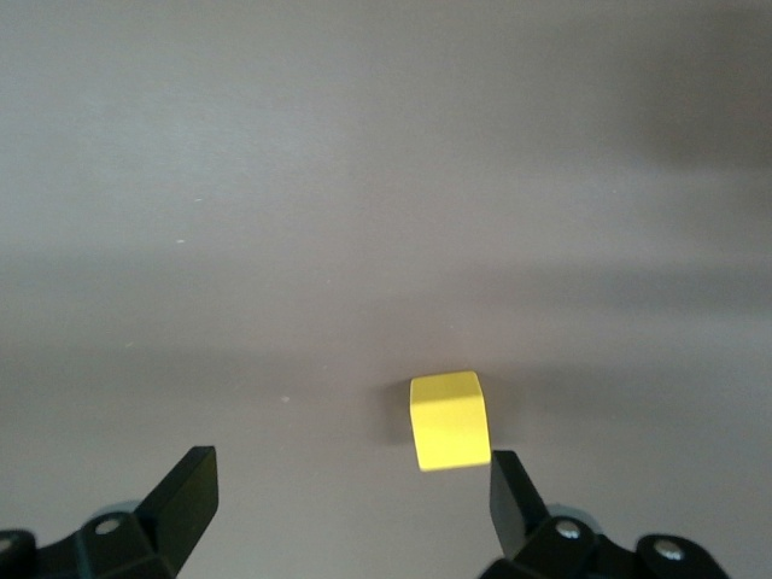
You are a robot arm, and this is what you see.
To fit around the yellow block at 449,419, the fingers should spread 0.047 m.
